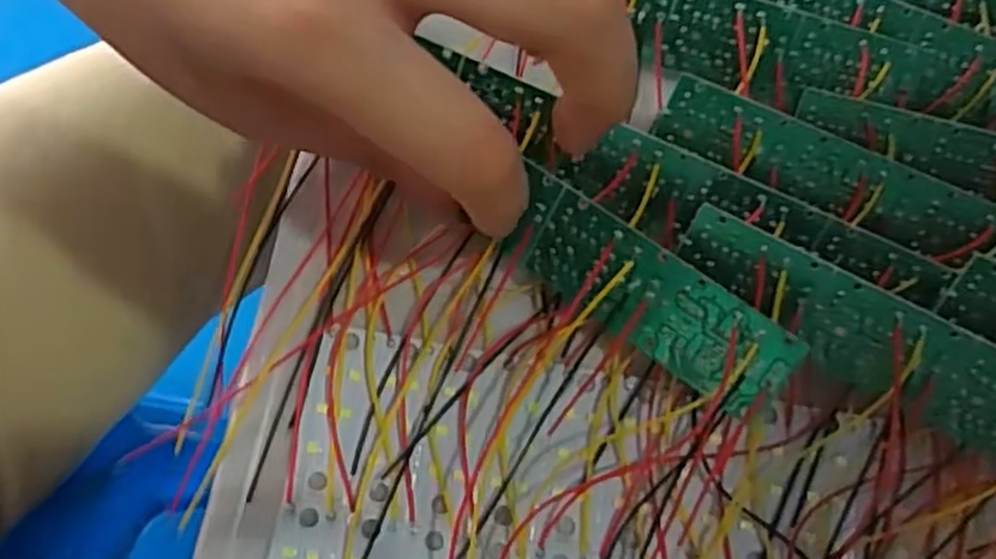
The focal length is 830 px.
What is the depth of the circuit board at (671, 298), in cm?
20.8
